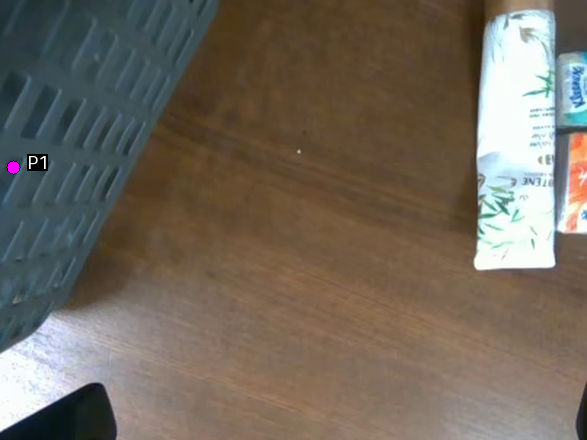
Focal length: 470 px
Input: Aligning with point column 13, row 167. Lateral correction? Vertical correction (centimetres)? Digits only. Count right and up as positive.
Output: (-16.0, 0.5)
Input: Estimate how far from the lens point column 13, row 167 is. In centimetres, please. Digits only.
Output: 22.3
